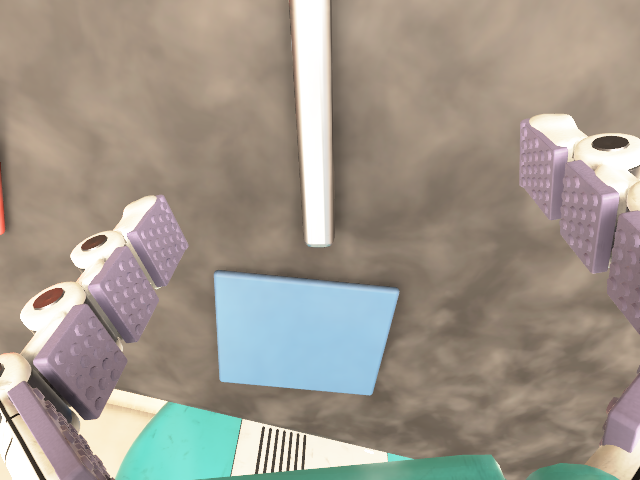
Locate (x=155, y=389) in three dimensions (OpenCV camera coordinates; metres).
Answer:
(-0.134, 0.121, 0.359)

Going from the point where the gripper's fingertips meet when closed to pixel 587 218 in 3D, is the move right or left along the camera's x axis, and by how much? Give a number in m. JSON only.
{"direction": "right", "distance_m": 0.055}

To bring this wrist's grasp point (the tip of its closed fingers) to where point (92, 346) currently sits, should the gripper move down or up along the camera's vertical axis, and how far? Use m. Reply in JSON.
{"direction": "down", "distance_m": 0.043}

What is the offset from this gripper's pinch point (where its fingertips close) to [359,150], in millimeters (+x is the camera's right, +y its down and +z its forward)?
(15, -30, 86)

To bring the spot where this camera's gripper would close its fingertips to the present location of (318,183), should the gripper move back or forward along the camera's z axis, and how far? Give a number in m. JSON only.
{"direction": "forward", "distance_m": 0.078}

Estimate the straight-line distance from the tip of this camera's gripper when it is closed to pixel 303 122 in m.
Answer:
0.073

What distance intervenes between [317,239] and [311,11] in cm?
11.4

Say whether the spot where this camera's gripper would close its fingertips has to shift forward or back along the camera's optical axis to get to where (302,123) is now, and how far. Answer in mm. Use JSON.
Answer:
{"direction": "forward", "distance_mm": 61}

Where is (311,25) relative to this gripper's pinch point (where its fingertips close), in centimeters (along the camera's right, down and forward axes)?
(-0.9, -7.2, 3.6)

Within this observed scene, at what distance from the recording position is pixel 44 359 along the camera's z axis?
0.308 feet

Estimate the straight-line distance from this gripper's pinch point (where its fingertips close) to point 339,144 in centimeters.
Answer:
9.1

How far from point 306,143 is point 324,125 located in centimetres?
1.3

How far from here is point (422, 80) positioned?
213 millimetres

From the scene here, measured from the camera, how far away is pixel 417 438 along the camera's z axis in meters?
0.385

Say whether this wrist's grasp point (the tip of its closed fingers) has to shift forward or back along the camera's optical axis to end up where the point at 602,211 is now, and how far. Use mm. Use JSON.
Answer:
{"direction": "back", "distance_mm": 53}

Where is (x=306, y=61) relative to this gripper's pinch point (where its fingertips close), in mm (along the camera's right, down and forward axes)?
(-12, -60, 44)

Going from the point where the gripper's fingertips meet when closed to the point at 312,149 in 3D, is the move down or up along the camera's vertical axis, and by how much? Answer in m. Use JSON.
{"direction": "up", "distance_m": 0.027}

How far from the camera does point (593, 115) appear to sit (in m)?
0.219

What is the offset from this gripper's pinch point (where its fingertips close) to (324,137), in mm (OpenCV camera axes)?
(-4, -32, 64)
